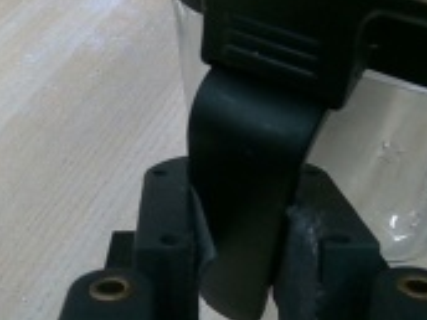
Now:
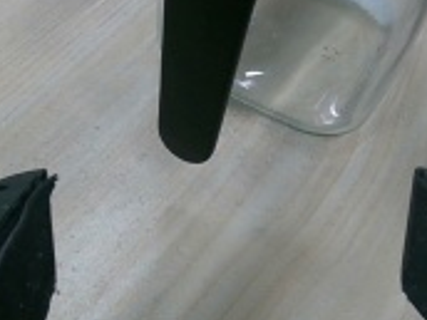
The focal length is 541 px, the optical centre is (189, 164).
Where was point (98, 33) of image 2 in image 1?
[125, 178]
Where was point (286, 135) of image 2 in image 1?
hidden
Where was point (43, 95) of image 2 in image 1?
[77, 269]
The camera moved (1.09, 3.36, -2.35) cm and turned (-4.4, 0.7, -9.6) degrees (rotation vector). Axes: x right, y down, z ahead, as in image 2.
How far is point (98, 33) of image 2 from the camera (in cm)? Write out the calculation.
Match in image 1: (125, 178)
Lens distortion: small
Without the rotation = (125, 178) rotated by (4.4, -0.7, 9.6) degrees = (120, 125)
Disparity in y = 125 - 33 = 92 px
Pixels from centre = 125 - 164 = -39 px
Depth = (focal length * move down - pixels from centre * move ahead) / disparity = (541 * 3.36 - (-39) * (-2.35)) / 92 = (1817.76 - 91.65) / 92 = 1726.11 / 92 = 18.8 cm
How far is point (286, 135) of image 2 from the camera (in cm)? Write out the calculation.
Match in image 1: hidden, so can't triangulate
Depth by eye ~ 16.7 cm
